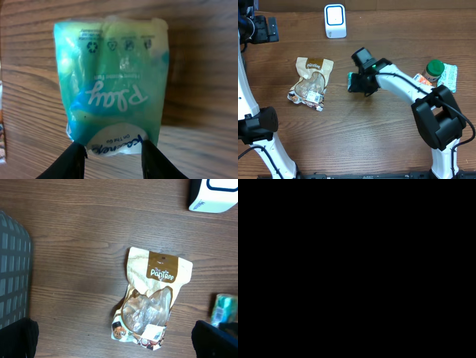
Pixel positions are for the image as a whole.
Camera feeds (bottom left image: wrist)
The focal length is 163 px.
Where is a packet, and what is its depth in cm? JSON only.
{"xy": [225, 308], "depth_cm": 36.7}
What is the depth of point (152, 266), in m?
0.355
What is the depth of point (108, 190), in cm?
39.0
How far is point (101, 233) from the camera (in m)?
0.392
